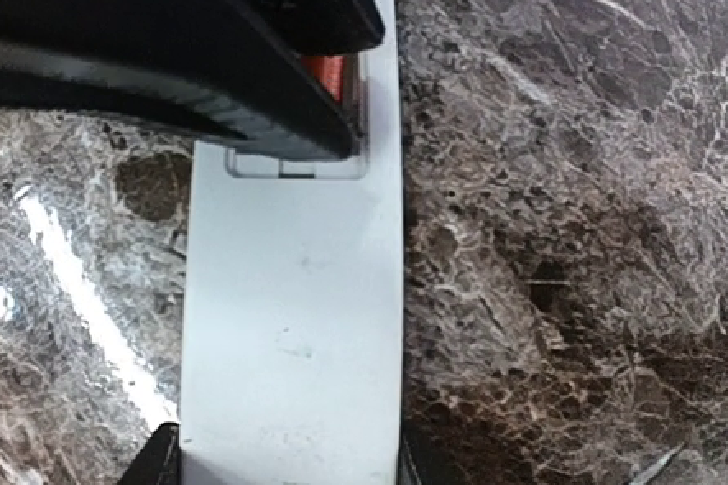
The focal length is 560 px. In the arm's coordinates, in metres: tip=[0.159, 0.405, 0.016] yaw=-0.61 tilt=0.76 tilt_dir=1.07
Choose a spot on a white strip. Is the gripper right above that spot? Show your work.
White strip: at (291, 383)
Where the gripper would land: (287, 448)
Gap right in the picture ≈ 0.002 m
Gap up in the picture ≈ 0.014 m
Picture right, in the arm's axes = (cos(yaw), sin(yaw)) = (cos(-0.61), sin(-0.61)) = (0.820, -0.573)
Picture up, in the arm's axes = (-sin(yaw), cos(yaw)) = (0.573, 0.820)
Move = gap right × picture right + gap up × picture up = 0.002 × (0.820, -0.573) + 0.014 × (0.573, 0.820) = (0.010, 0.010) m
Target = tip + move = (0.159, 0.405) + (0.010, 0.010) = (0.169, 0.415) m
Length of the move = √(0.010² + 0.010²) = 0.014 m
Lined up (within 0.02 m)? 0.014 < 0.02, so yes
